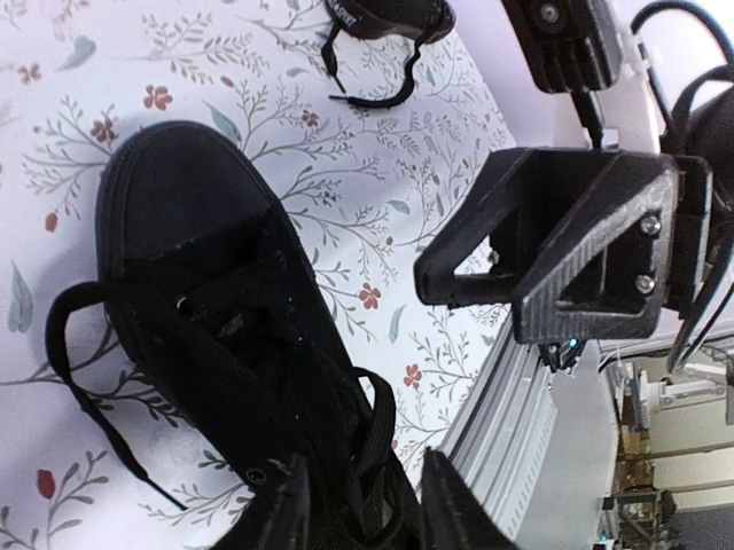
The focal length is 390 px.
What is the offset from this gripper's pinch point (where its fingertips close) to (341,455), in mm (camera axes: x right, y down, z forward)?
(-8, 11, 29)

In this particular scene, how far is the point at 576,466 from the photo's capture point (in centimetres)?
47.4

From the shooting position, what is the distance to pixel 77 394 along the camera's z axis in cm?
11.5

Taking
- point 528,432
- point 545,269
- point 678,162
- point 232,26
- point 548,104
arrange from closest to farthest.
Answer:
point 545,269 → point 678,162 → point 232,26 → point 528,432 → point 548,104

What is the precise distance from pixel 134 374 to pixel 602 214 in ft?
0.57

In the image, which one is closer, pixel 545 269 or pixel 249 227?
pixel 545 269

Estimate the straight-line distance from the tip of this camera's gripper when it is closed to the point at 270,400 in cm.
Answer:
4.4

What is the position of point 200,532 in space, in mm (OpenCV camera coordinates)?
(-70, 112, 131)

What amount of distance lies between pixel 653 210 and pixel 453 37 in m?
0.54

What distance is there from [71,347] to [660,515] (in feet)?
12.11

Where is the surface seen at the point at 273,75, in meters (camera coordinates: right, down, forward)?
(-0.058, -0.126, 0.228)

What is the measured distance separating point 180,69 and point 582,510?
28.70 inches

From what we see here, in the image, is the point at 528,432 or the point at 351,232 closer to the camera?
the point at 351,232

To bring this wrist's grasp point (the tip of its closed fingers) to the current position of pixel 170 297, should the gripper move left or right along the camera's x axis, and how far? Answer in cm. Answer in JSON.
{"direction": "left", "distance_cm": 6.2}

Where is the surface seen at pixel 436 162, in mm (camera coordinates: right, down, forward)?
(68, -101, 354)

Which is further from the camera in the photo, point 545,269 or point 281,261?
point 281,261

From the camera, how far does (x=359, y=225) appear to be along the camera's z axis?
0.830 feet

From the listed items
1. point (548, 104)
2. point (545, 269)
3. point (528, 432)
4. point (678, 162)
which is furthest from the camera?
point (548, 104)

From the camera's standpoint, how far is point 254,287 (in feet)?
0.44

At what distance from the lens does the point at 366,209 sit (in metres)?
0.26

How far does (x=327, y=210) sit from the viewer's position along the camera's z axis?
0.24 meters

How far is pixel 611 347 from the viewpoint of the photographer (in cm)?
68.0

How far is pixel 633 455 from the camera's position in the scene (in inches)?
146.27

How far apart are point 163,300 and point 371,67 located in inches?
11.29

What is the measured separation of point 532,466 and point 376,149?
14.09 inches

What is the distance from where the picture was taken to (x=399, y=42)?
37.5 cm

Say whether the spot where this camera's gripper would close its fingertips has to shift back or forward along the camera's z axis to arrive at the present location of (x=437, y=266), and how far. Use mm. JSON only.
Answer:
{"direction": "forward", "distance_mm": 28}
